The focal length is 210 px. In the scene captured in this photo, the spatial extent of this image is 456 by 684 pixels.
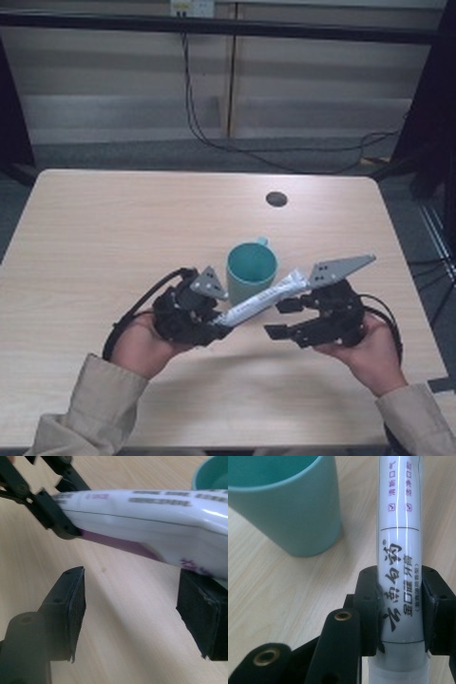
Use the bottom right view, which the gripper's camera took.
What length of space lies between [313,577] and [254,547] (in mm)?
70

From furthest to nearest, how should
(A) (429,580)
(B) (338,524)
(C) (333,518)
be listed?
(B) (338,524) > (C) (333,518) > (A) (429,580)

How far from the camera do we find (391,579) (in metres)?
0.088

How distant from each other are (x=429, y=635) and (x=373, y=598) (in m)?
0.027

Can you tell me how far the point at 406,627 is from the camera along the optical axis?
0.277ft

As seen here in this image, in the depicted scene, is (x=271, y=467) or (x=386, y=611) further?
(x=271, y=467)

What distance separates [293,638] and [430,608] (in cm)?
14.3

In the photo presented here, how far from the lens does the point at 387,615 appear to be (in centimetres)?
8.7

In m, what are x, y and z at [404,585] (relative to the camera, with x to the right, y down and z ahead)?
(0.027, 0.007, 0.086)

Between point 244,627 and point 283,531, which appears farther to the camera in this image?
point 244,627

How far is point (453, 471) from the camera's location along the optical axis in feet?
0.770

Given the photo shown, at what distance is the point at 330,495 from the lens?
15.7 centimetres

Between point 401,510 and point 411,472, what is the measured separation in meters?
0.018

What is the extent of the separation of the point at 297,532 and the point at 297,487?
0.148 feet

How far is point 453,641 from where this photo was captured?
0.071 meters

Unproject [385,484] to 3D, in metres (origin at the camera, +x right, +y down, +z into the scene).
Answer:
(0.019, -0.038, 0.090)

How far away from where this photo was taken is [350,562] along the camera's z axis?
20.7 centimetres

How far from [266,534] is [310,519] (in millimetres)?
39

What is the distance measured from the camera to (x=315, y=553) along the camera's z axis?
209 millimetres

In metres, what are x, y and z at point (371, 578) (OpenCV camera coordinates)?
(0.014, 0.004, 0.095)

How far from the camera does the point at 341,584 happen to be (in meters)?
0.200

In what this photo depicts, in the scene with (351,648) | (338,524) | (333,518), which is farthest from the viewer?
(338,524)

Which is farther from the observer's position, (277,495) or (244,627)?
(244,627)
